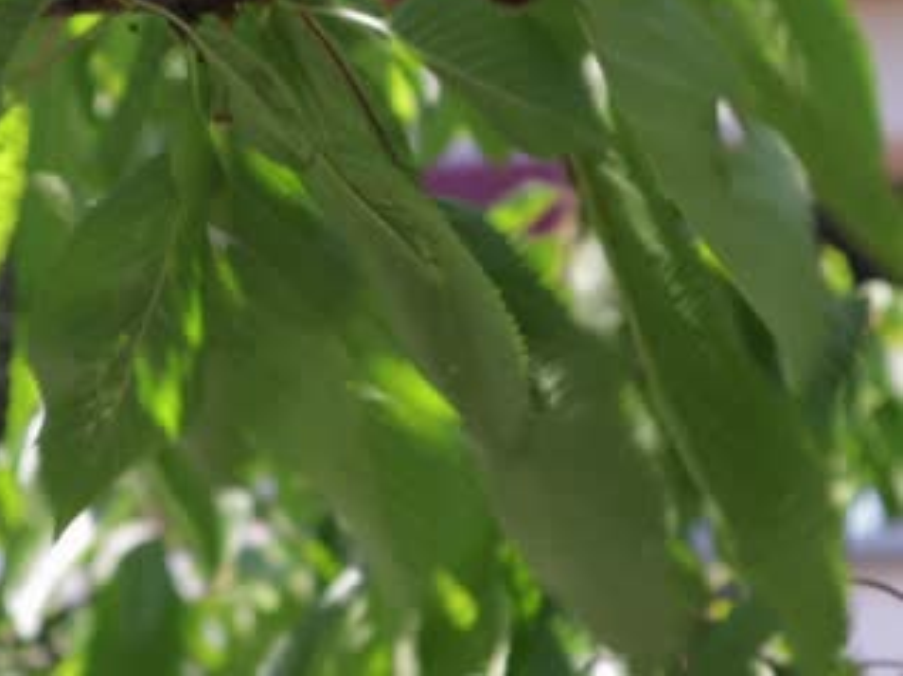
Operator: What's the depth to the green leaf seen at (586, 475)?
1. 48.3 centimeters
2. 28.4 centimeters
3. 82.1 centimeters
Robot: 3
